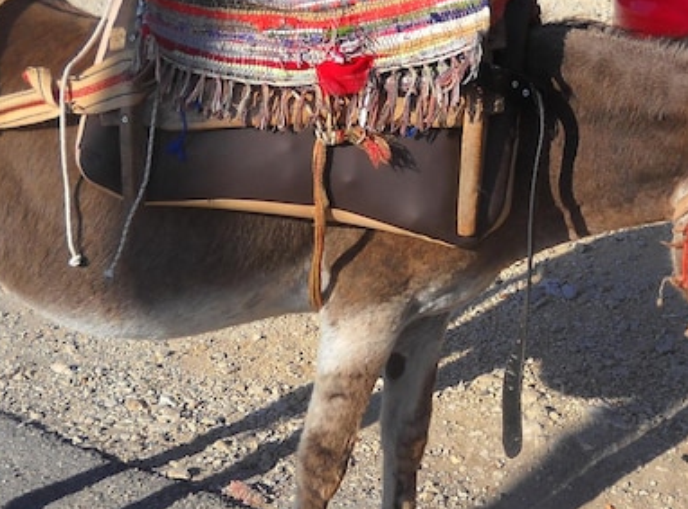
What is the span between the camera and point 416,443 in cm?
369

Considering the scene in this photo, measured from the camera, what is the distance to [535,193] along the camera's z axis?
3.19m

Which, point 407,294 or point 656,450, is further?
point 656,450

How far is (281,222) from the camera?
129 inches

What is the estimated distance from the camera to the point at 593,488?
4105mm

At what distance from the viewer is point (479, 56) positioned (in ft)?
9.59

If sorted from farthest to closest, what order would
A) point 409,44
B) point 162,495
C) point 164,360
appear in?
point 164,360 → point 162,495 → point 409,44

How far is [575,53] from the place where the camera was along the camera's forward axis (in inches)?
123

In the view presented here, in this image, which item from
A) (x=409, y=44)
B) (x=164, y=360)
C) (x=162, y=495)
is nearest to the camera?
(x=409, y=44)

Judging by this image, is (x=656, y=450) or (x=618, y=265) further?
(x=618, y=265)

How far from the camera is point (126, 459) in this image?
4308mm

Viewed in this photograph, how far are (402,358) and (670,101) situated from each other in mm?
1088

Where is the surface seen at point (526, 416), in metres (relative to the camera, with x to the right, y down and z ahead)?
(0.62, 0.55, 4.45)

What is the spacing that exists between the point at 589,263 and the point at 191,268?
8.11 feet

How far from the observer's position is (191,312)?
3410 mm

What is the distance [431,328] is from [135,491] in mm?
1139

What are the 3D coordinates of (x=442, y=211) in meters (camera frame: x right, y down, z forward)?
(0.23, -0.10, 3.06)

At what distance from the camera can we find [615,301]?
5095 mm

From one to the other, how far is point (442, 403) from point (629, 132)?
1739 mm

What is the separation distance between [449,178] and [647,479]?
5.09 ft

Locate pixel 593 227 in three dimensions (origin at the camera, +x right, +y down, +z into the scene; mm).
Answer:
(614, -67, 3240)

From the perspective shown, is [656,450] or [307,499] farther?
[656,450]

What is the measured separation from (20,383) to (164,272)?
1.63m
